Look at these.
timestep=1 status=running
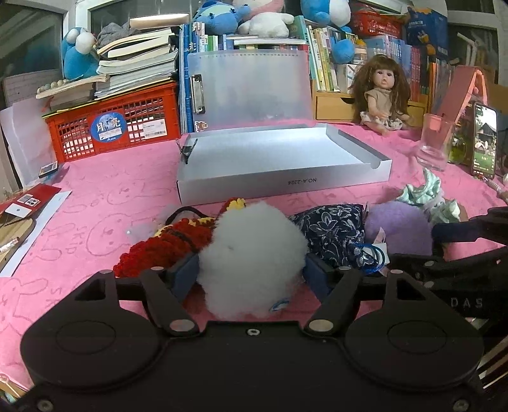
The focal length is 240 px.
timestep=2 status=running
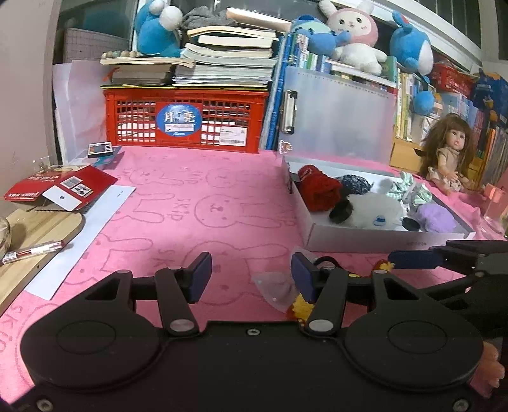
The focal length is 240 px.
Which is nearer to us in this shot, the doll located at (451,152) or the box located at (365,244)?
the box
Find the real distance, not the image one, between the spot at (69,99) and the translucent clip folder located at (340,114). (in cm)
around 60.4 centimeters
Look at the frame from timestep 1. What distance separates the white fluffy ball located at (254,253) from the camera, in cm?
around 13.5 centimeters
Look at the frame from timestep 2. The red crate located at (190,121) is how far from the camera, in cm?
around 50.2 centimeters
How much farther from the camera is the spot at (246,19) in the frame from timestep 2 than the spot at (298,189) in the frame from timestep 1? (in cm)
13.5 centimeters
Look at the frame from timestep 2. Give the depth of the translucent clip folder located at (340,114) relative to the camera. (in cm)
around 53.1 centimeters
